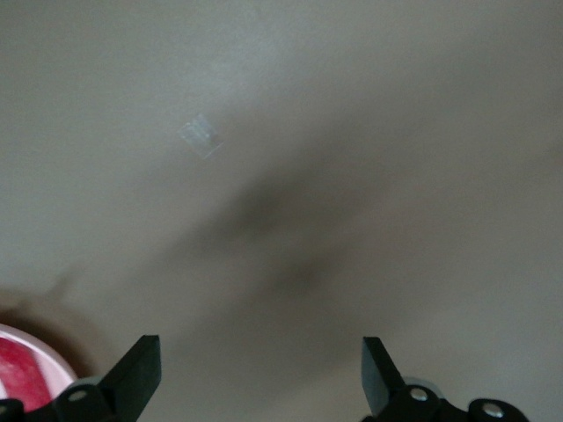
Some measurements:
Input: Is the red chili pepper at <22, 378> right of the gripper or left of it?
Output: Relative to the end effector, the red chili pepper at <22, 378> falls on the left.
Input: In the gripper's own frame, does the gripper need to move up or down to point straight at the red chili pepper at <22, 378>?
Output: In the gripper's frame, the vertical direction toward the red chili pepper at <22, 378> is down.
